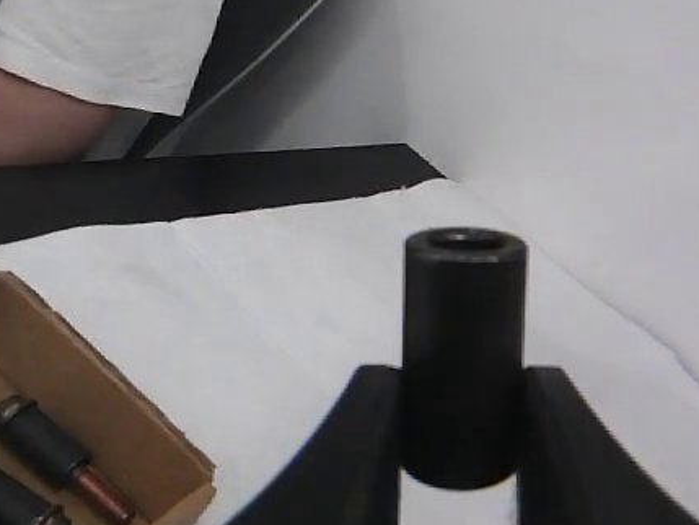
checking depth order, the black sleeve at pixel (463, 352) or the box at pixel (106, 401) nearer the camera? the black sleeve
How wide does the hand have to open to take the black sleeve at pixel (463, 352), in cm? 1.6 centimetres
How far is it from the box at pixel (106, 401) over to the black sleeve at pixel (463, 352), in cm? 29.3 centimetres
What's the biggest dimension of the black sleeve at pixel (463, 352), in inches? 1.4 inches
